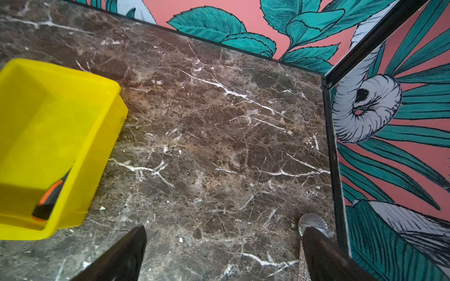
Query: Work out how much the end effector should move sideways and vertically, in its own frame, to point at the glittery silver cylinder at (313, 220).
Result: 16.9 centimeters to the right, then 16.0 centimeters down
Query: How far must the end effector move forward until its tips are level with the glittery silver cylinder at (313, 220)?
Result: around 13.8 centimeters
